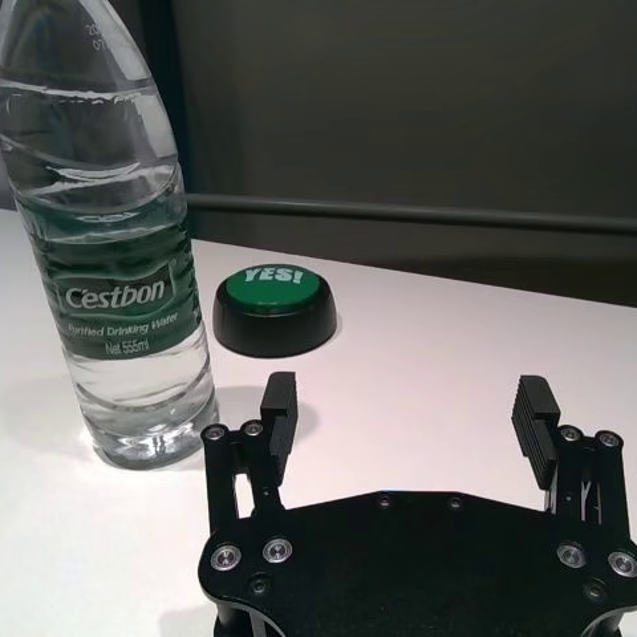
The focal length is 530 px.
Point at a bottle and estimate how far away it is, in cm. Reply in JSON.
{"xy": [81, 120], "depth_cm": 18.0}
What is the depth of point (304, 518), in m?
0.110
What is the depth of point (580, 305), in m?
0.422
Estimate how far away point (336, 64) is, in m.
0.827
